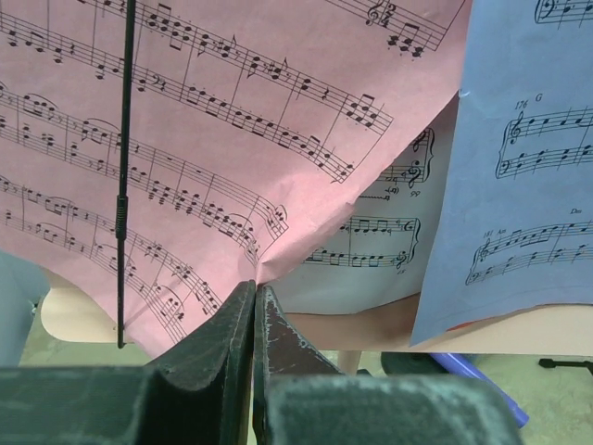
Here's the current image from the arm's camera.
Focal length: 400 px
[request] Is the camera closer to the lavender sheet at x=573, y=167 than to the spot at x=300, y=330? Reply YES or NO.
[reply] YES
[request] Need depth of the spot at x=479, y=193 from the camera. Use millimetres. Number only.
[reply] 159
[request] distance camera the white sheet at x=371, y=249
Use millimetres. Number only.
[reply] 185
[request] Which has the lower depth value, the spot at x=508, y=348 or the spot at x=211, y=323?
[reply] spot at x=211, y=323
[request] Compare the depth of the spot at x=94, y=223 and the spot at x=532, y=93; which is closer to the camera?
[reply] spot at x=532, y=93
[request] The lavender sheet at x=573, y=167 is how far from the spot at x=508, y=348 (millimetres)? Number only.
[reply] 94
